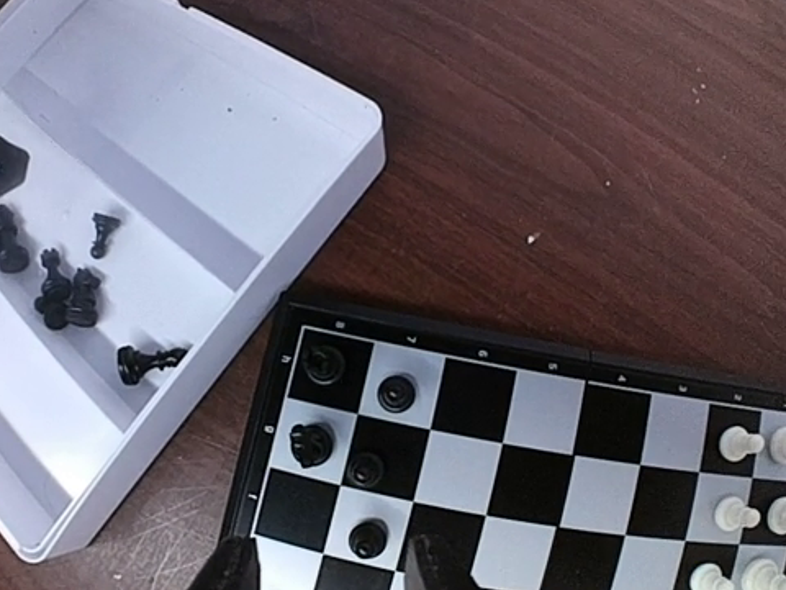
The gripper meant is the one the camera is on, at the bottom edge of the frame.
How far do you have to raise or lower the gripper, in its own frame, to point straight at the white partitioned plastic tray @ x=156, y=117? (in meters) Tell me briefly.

0.045 m up relative to the gripper axis.

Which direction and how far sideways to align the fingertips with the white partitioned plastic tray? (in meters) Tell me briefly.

Something like 0.099 m left.

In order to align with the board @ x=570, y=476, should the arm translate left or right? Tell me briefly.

The answer is right.

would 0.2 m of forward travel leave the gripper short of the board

no

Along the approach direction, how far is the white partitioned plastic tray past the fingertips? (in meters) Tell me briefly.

0.253 m from the fingertips.

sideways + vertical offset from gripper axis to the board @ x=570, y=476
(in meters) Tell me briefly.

Move the gripper 0.103 m right and 0.077 m down.

